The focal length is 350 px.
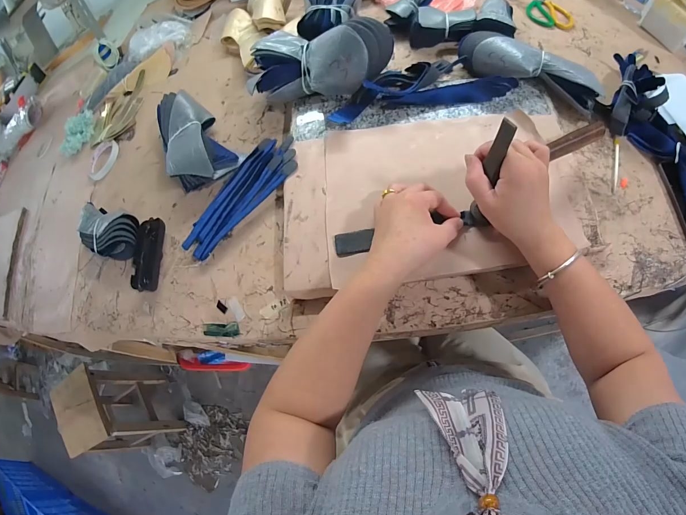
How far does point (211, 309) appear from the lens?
17.43 inches

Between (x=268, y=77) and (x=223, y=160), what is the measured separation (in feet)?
0.464

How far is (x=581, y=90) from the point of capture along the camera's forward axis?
0.387 metres

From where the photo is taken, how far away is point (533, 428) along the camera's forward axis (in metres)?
0.219

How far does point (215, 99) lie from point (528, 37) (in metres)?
0.598

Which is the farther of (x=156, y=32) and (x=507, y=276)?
(x=156, y=32)

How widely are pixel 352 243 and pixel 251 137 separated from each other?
26.0 centimetres

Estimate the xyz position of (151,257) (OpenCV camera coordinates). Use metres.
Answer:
(-0.292, 0.006, 0.471)

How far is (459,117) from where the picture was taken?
0.437 metres

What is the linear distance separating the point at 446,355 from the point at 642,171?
0.445 m

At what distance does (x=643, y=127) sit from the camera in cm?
35.1

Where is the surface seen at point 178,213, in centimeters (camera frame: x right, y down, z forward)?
(-26.4, -6.2, 50.5)

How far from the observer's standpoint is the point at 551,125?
40.3 centimetres

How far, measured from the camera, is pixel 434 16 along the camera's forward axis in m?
0.466

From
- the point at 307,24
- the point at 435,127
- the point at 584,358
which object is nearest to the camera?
the point at 584,358

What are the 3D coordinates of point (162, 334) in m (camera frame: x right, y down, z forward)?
(-0.266, 0.113, 0.448)

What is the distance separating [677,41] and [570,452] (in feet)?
2.736

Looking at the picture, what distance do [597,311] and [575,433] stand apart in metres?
0.138

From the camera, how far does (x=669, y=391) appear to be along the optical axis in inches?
7.79

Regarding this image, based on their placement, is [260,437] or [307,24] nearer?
[260,437]

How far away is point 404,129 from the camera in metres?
0.448

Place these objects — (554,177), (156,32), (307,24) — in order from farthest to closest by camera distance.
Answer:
(156,32)
(307,24)
(554,177)

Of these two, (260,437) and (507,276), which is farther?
(507,276)
